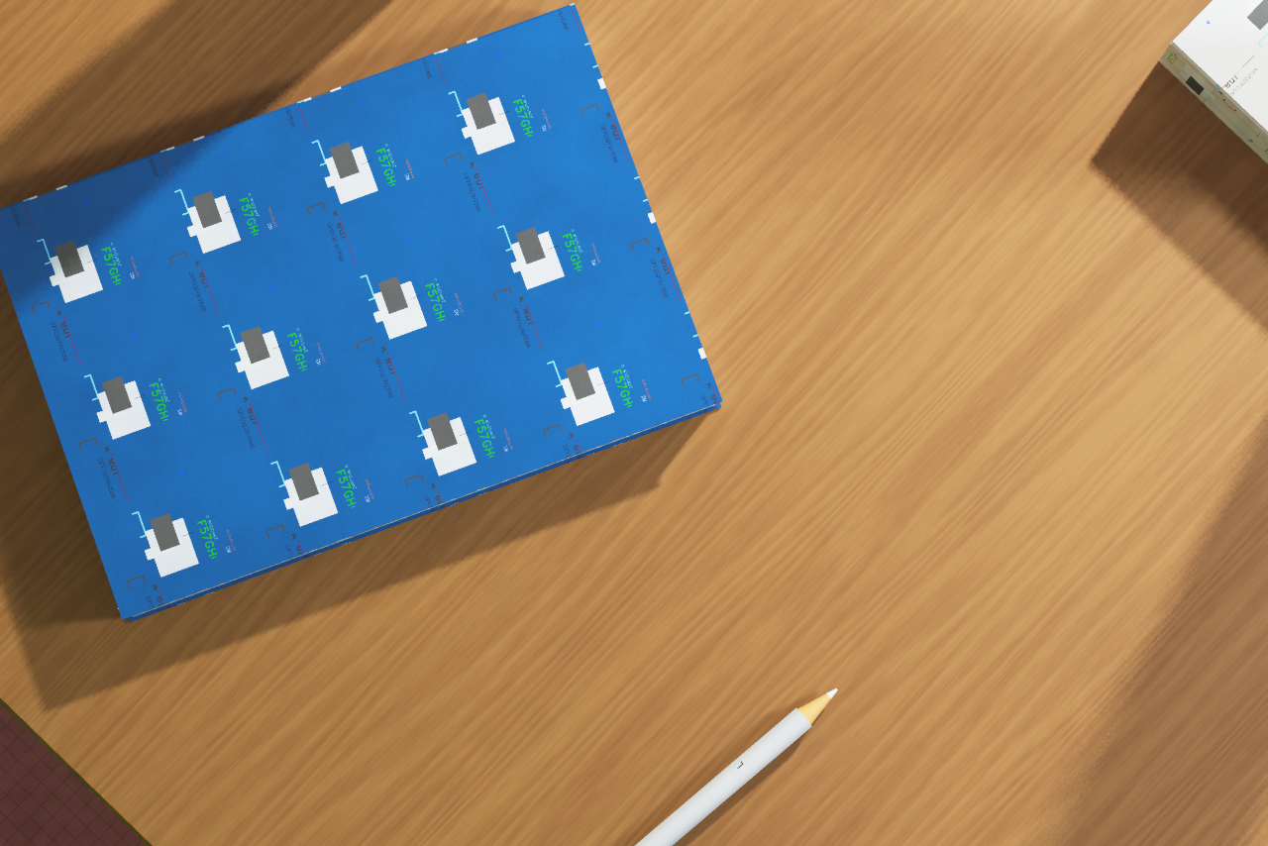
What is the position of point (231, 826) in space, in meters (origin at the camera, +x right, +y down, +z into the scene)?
(-0.153, 0.153, 1.176)

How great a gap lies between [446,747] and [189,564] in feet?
0.393

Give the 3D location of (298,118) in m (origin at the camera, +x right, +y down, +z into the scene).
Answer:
(-0.129, -0.117, 1.189)

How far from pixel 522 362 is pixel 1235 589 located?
11.29 inches

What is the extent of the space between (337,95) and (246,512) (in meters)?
0.164

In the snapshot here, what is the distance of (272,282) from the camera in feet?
3.876

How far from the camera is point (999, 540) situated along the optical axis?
1188mm

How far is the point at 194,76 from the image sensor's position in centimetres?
121.0

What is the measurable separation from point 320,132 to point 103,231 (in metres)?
0.091

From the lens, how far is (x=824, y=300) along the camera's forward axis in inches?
47.20

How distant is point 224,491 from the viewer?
3.845ft

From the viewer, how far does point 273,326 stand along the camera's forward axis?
1179mm

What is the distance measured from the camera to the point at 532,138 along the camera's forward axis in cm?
118.8

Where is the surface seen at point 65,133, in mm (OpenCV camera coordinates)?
(-222, -113, 1208)

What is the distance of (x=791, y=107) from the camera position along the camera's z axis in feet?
3.963

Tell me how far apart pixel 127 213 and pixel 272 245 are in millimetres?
57

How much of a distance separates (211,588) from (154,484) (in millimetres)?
47

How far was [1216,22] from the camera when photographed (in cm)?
118.2
